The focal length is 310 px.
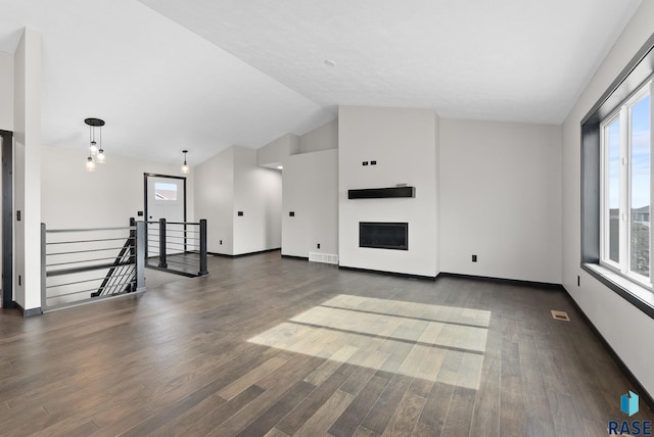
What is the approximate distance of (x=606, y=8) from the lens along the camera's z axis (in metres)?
2.09

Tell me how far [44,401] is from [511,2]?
412 cm

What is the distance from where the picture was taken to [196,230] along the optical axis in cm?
830

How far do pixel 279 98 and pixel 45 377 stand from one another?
16.9ft

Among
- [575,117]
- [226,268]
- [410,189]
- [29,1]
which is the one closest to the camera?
[29,1]

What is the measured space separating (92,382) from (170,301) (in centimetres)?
195

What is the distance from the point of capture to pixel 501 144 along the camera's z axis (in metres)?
5.01

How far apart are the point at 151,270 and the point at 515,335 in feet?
21.4

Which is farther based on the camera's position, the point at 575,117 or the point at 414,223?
the point at 414,223

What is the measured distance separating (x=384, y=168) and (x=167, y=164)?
5682 mm

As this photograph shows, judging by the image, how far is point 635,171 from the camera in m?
2.60

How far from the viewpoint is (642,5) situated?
196 centimetres

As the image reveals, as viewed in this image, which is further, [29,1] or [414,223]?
[414,223]

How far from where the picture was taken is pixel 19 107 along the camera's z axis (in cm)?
349

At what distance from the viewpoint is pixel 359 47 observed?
11.3 ft

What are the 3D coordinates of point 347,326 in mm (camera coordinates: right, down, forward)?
(216, 1112, 3168)

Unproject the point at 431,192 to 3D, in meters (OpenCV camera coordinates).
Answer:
(1.78, -0.44, 5.22)

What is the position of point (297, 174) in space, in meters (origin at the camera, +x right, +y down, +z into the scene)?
(-0.71, -1.09, 7.52)

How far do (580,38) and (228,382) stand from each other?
3753 millimetres

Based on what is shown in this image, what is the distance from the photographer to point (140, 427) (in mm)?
1653

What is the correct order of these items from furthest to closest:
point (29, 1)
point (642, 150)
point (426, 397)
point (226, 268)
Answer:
point (226, 268)
point (29, 1)
point (642, 150)
point (426, 397)

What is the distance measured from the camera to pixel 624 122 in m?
2.74

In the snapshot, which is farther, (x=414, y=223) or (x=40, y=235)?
(x=414, y=223)
